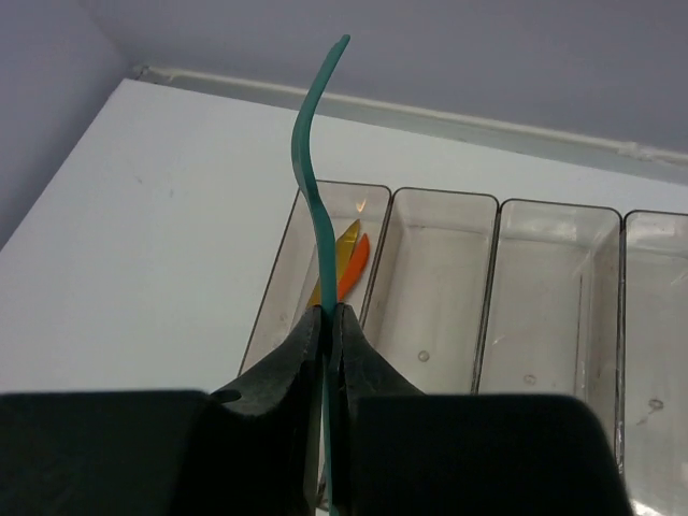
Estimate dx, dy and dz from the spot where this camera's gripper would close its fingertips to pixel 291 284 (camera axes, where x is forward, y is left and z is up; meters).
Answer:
(0.234, 0.044, -0.002)

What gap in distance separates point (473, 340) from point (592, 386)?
0.274 feet

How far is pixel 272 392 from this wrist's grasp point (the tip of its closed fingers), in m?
0.073

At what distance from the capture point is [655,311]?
30.3 cm

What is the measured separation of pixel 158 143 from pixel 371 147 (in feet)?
0.854

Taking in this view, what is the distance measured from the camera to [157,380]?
374 mm

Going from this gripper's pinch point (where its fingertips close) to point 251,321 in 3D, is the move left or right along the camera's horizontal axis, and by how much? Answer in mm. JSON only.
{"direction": "left", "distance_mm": 79}

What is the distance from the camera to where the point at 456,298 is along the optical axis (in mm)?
340

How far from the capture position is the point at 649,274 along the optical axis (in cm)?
31.4

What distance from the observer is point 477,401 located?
1.32 inches

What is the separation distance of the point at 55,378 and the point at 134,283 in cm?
11.3

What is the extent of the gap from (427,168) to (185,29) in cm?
32.5

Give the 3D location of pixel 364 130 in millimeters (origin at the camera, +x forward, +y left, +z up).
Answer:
(438, -19, 134)

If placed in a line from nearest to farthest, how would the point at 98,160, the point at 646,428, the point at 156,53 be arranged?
the point at 646,428 → the point at 98,160 → the point at 156,53

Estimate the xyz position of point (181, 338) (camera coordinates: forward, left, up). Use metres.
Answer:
(0.386, 0.150, -0.070)

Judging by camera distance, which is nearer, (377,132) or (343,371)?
(343,371)

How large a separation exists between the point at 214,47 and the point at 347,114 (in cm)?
18.2

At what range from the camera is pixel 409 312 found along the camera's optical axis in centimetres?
34.5

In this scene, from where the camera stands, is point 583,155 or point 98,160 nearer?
point 583,155

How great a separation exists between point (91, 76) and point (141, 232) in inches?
10.04

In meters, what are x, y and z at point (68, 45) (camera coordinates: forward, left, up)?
(0.508, 0.336, 0.261)

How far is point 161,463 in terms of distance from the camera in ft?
0.100

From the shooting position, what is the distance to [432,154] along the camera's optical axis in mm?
408

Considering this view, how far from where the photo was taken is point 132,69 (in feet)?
1.931

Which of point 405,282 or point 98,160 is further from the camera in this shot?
point 98,160

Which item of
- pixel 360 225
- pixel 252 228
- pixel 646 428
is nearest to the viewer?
pixel 646 428

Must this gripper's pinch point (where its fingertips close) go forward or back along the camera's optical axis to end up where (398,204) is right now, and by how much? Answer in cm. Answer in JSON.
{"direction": "forward", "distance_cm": 18.3}
